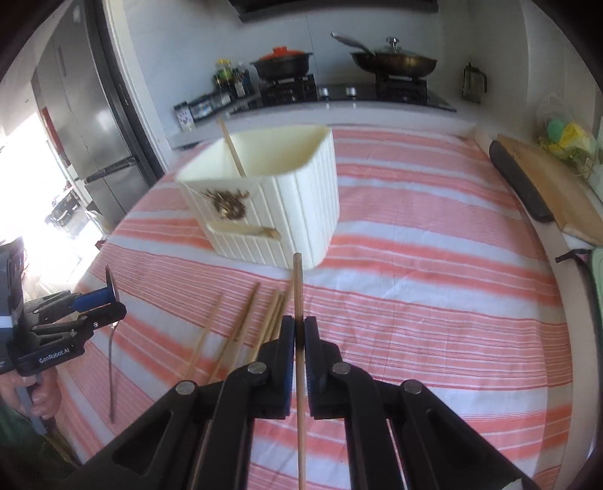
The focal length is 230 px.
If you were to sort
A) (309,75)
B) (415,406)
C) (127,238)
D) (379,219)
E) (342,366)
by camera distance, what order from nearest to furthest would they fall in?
(415,406), (342,366), (379,219), (127,238), (309,75)

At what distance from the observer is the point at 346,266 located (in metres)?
0.26

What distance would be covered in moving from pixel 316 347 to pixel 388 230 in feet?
0.76

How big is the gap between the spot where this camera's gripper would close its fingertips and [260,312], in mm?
121

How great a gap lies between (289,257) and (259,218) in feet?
0.19

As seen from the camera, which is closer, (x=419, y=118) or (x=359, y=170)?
(x=359, y=170)

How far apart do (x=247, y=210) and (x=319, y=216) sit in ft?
0.23

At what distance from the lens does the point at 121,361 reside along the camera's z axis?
0.22 meters

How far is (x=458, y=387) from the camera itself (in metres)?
0.15

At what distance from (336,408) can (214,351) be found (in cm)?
19.4

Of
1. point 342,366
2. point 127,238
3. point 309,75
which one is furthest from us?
point 309,75

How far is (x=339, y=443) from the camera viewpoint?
147 millimetres

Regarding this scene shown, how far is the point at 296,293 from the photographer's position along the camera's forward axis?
0.13 m

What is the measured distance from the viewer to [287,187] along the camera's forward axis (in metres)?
0.18

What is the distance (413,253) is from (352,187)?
0.15m

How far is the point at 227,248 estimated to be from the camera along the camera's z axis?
0.28 m

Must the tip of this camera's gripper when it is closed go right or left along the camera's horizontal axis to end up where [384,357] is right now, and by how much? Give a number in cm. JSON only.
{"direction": "right", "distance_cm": 7.8}

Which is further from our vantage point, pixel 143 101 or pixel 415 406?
pixel 143 101

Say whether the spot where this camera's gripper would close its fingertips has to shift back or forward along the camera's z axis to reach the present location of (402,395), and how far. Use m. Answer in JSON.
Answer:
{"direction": "back", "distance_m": 0.072}

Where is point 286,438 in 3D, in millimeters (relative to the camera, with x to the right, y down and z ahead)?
(-9, 153, 157)

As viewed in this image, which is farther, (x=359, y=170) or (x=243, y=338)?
(x=359, y=170)

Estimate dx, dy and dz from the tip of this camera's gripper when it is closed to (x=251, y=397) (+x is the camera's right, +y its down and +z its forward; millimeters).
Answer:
(-15, 6, -67)

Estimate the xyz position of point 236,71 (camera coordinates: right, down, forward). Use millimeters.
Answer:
(-301, -931, 829)

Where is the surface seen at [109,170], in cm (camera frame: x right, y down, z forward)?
(-97.4, -46.7, 83.5)

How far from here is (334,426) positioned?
158 mm

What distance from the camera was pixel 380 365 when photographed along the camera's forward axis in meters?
0.18

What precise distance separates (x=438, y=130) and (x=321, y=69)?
2.401 feet
